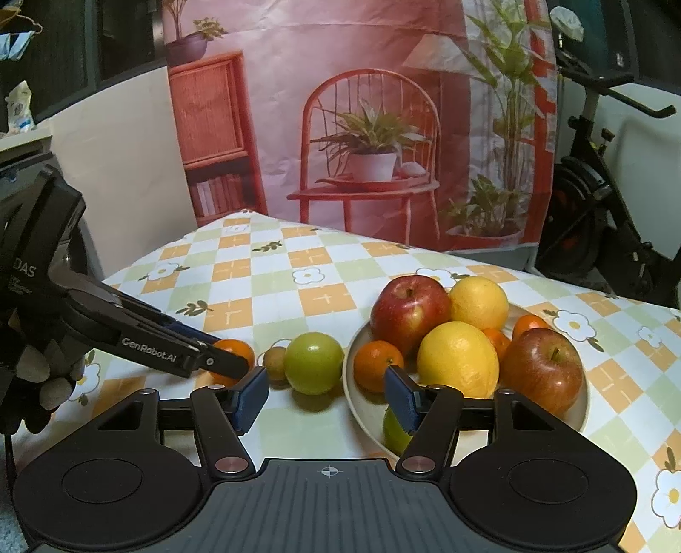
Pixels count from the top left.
Q1. is the surface at <228, 446> more distant from the lens than the printed backdrop located at <362, 127>
Format: JSON
A1. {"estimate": false}

Q2. Where along the depth axis is the surface at <579, 204>, counting from the camera? Report lengths in millimetres. Format: JSON
A2. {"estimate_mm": 854}

Q3. Estimate the distance from the camera to the surface at <245, 207>. Report lengths in millimetres. Format: JSON
A3. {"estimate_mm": 844}

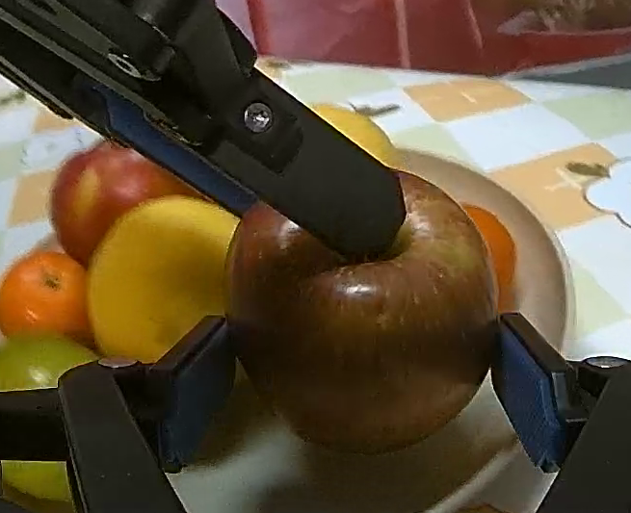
Q4. is the surface at <445, 39> more distant from the lens than the surface at <257, 306>
Format: JSON
A4. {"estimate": true}

Q5. Where along the depth axis is the surface at <165, 288>, counting from the camera? Report lengths in millimetres. Format: JSON
A5. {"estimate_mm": 189}

Q6. Estimate the distance from the camera to the surface at <423, 100>. Report lengths in millimetres. Format: JSON
A6. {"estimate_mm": 371}

